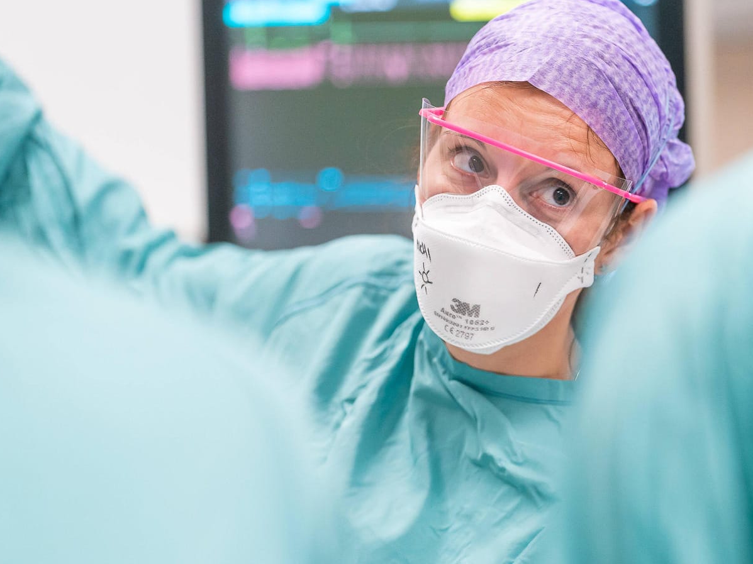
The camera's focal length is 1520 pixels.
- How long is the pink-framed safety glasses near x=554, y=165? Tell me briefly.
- I'd guess 158 mm.
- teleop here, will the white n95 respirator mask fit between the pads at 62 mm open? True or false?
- False
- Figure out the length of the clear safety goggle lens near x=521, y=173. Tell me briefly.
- Around 136 mm long.
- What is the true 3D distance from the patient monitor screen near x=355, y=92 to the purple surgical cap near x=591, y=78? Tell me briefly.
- roughly 398 mm
